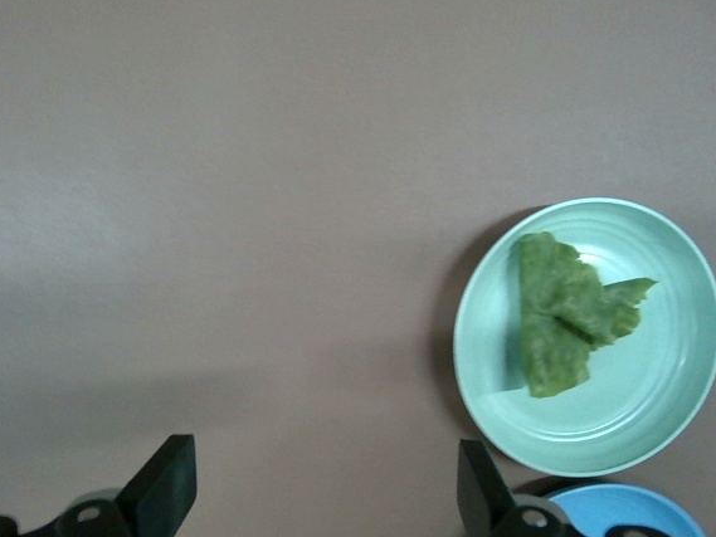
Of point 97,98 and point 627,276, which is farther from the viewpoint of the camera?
point 627,276

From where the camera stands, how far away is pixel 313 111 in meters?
0.33

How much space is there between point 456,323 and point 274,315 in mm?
124

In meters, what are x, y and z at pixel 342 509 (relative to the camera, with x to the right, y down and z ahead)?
(-0.011, 0.178, 0.354)

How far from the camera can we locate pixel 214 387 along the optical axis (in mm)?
339

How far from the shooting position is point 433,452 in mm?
359

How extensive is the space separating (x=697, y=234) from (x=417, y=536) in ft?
1.03

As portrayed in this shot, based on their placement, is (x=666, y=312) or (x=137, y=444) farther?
(x=666, y=312)

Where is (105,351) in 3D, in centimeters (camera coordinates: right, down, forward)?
(-17.3, 5.7, 33.0)

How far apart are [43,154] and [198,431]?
8.39 inches

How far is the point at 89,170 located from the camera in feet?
1.06

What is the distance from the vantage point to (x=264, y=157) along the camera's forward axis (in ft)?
1.09

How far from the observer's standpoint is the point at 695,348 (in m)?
0.35

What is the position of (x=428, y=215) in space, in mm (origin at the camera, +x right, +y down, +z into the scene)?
(50, -37, 347)

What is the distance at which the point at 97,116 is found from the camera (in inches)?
12.62

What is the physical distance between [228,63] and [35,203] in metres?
0.16

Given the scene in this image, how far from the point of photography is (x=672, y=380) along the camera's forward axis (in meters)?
0.36

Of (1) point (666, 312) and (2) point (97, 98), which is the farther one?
(1) point (666, 312)

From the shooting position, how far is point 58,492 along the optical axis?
33.3 cm

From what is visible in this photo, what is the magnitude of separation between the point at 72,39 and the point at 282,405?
11.02 inches

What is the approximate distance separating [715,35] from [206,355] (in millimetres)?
434
